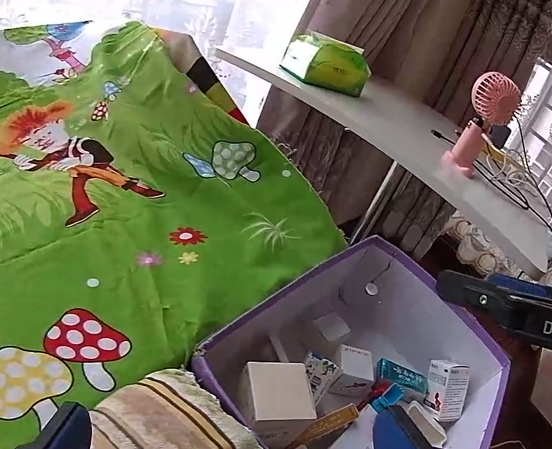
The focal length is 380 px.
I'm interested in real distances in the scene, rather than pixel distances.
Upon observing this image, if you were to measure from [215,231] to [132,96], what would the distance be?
238mm

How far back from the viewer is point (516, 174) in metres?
0.795

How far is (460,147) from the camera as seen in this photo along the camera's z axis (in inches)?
22.74

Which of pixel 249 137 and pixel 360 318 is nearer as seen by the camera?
pixel 249 137

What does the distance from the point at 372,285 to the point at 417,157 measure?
0.199 metres

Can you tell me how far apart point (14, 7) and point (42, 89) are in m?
0.210

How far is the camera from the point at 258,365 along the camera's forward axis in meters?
0.278

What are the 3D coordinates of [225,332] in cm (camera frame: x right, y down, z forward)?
(-3.8, 8.2, 28.0)

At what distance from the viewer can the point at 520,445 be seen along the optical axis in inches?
39.05

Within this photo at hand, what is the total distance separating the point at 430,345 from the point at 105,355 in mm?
398

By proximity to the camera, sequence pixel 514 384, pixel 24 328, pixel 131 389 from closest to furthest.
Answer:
pixel 131 389 < pixel 24 328 < pixel 514 384

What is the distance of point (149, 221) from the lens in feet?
1.183

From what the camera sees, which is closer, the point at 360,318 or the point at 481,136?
the point at 360,318

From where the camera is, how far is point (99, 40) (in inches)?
19.79

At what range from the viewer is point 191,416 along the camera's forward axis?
0.590 ft

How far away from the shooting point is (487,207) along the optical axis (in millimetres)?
495

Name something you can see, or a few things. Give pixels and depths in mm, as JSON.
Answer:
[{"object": "green sheet", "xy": [4, 257], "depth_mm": 265}]

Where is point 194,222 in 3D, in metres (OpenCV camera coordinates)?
(-0.083, -0.003, 0.382)
